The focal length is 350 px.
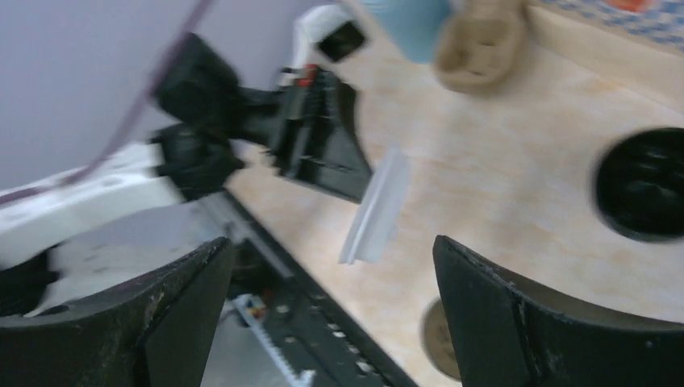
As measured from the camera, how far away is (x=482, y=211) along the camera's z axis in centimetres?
47.1

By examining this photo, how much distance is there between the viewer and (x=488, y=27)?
449 mm

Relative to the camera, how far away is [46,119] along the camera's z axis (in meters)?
0.581

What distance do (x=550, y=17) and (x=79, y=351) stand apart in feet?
1.662

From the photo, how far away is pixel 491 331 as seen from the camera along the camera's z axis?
94mm

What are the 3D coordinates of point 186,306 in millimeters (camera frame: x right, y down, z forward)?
(-46, 33, 103)

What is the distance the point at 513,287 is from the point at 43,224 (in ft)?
1.334

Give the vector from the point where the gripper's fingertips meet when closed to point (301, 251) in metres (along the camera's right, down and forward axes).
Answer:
(-0.071, 0.080, 0.489)

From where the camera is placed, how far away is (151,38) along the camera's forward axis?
0.620 m

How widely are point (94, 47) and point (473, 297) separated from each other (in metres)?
0.710

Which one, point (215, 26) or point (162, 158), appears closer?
point (162, 158)

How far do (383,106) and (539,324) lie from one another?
0.563 meters

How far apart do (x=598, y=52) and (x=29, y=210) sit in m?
0.614

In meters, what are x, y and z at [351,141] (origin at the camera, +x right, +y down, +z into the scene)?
(0.007, -0.045, 0.287)

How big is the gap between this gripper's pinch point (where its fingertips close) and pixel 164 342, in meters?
0.075

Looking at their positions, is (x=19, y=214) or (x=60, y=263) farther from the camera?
(x=60, y=263)

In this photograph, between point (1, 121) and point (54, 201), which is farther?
point (1, 121)

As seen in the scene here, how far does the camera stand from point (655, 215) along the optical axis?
0.313 meters

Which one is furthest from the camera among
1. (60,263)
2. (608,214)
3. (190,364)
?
(60,263)

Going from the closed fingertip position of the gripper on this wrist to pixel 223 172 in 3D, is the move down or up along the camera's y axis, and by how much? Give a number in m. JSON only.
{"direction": "up", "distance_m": 0.045}

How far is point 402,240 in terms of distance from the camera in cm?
52.7

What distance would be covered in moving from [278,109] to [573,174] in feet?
1.174

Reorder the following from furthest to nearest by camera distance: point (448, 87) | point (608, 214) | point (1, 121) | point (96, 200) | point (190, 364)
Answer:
1. point (1, 121)
2. point (448, 87)
3. point (96, 200)
4. point (608, 214)
5. point (190, 364)

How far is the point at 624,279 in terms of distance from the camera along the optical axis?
14.56 inches

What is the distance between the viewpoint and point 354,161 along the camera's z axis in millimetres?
284

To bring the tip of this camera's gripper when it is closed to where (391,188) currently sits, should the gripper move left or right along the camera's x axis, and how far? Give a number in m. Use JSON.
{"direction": "right", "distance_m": 0.032}

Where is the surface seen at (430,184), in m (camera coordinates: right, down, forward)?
(0.132, -0.017, 0.522)
